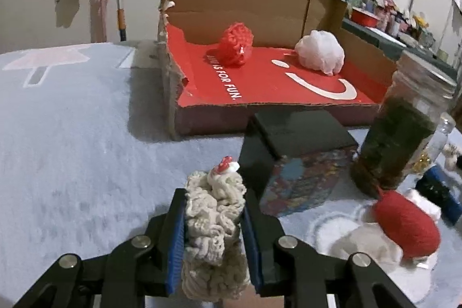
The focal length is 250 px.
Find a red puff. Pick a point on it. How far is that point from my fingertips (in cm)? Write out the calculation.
Where the fingertips would meet: at (213, 197), depth ≈ 13.1 cm
Red puff: at (235, 44), depth ≈ 33.2 cm
Forward = object depth - fingertip depth = 33.2 - 13.1 = 20.1 cm
Right of the fingertips ≈ 3.1 cm
Down from the fingertips ≈ -16.0 cm
Total distance = √(forward² + right² + down²) = √(20.1² + 3.1² + (-16.0)²) = 25.9 cm
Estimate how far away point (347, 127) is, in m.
0.27
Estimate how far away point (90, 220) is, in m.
0.14
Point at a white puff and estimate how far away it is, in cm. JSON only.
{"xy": [319, 51], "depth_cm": 37.3}
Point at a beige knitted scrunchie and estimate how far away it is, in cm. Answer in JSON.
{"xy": [213, 232], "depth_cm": 9.7}
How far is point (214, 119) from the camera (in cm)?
21.2
